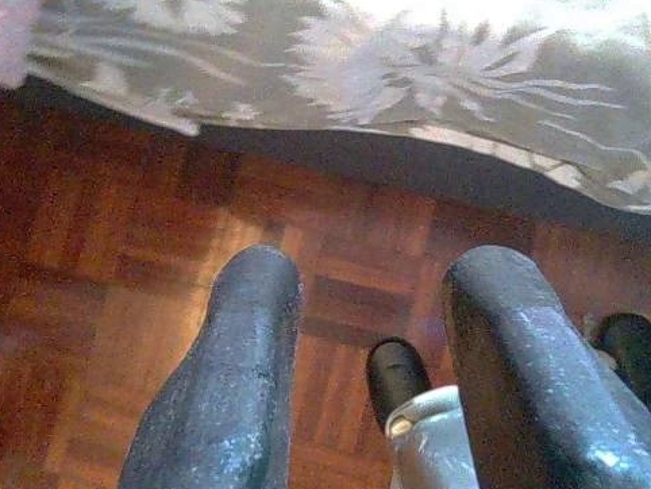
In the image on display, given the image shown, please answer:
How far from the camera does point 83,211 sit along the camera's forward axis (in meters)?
0.69

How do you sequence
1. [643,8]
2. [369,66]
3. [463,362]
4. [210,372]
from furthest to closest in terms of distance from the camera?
[369,66] > [643,8] > [463,362] > [210,372]

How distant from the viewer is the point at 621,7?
0.699 feet

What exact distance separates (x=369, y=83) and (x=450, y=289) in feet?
0.70

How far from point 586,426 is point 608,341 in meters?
0.65

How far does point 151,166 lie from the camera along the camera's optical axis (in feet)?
2.27

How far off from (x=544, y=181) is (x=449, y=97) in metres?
0.15

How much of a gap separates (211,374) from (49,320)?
2.366ft

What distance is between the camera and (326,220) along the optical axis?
0.67 meters

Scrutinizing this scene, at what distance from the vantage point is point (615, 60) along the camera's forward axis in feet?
0.76

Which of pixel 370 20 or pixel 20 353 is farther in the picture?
pixel 20 353

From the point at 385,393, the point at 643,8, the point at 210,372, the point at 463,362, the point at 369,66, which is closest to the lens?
the point at 210,372

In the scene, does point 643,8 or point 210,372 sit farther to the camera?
point 643,8

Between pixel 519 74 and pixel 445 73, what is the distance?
0.116 ft

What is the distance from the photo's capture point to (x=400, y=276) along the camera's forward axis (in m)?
0.67

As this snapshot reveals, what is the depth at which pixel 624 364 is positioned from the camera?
618 mm

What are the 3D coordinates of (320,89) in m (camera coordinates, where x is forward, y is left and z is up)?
(0.307, 0.002, 0.088)

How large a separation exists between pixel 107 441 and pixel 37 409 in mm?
99

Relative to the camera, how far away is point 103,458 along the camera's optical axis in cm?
67.5

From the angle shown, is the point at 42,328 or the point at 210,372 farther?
the point at 42,328

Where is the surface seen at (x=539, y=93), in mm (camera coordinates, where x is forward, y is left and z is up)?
(263, -105, 74)

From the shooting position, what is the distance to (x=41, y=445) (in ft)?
2.23

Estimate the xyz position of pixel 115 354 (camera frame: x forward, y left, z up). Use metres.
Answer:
(0.687, 0.267, -0.140)
